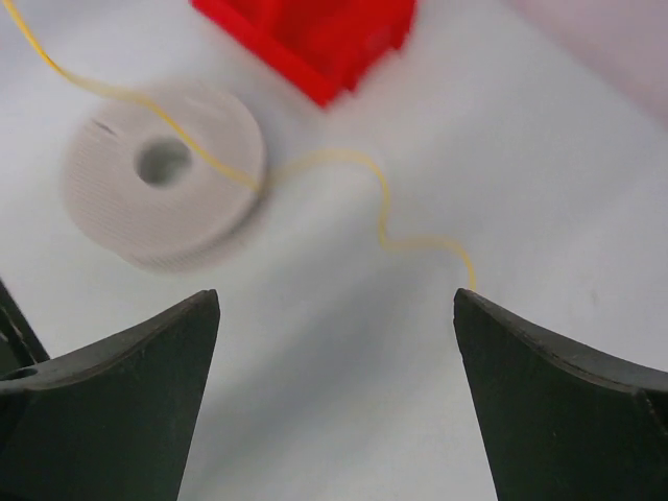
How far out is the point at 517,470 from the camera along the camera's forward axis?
9.8cm

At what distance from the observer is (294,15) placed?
490 millimetres

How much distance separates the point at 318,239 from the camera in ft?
1.460

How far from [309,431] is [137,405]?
1.070ft

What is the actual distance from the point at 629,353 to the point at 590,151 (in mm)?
236

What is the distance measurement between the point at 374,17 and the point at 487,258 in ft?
1.150

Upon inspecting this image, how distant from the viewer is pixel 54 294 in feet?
1.390

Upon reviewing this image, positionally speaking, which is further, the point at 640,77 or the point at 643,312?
the point at 640,77

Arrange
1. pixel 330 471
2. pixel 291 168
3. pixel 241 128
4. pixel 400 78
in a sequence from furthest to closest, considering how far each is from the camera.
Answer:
pixel 400 78 > pixel 291 168 > pixel 241 128 > pixel 330 471

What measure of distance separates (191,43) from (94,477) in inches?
22.45

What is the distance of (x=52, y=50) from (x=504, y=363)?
654 millimetres

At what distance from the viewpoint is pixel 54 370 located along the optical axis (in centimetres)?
7.9

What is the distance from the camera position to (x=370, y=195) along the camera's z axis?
0.462 metres

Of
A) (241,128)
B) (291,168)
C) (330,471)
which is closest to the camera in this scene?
(330,471)

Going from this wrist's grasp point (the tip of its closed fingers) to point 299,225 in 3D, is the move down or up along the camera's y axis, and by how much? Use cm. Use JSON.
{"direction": "up", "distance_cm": 4.7}

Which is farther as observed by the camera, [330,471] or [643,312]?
[643,312]

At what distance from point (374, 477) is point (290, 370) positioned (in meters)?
0.125

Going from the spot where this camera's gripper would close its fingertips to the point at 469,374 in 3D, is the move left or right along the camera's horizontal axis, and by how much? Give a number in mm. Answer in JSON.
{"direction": "right", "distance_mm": 44}

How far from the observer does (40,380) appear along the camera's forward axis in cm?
7.2

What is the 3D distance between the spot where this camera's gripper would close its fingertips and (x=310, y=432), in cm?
28.2

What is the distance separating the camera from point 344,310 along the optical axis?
421mm

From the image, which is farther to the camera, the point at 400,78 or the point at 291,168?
the point at 400,78

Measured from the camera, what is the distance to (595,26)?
0.492 m

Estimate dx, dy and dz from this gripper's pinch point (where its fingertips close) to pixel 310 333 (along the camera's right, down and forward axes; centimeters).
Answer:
(-2.7, 6.4, 26.4)

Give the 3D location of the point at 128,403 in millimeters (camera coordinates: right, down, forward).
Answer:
(-45, 32, 86)

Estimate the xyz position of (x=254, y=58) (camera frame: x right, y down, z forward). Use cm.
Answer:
(-10.8, -24.9, 52.0)

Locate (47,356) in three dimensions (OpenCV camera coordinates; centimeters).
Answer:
(-29.5, 10.4, 40.8)
